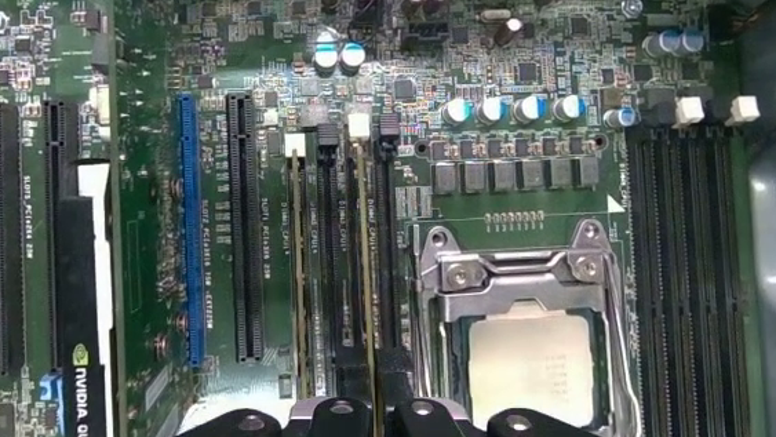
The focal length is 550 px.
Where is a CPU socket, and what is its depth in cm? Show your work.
Position in the image: (524, 346)
Edge pixels: (415, 341), (627, 333)
Apparent size = sqrt((627 - 415)**2 + (341 - 333)**2) = 212 px
Physical size ~ 7.6 cm
Distance from the camera = focal length * physical size / apparent size = 550 * 7.6 / 212 = 19.7 cm
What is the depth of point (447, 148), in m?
0.20
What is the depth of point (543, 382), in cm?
18.7
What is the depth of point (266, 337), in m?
0.19
